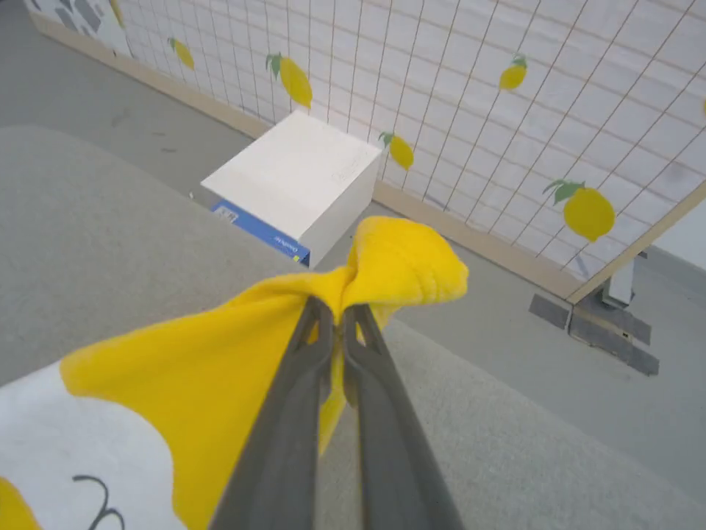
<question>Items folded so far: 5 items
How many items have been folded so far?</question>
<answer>5 items</answer>
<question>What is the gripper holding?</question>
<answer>A yellow and white cloth</answer>
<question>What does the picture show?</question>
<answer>A gripper holds a yellow and white cloth above a grey surface, with a white box and a gridded panel decorated with lemons behind it.</answer>
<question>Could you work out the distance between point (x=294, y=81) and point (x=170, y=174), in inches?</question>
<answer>approx. 14.5 inches</answer>
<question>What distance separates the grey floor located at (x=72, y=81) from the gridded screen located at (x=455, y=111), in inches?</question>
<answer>approx. 44.3 inches</answer>
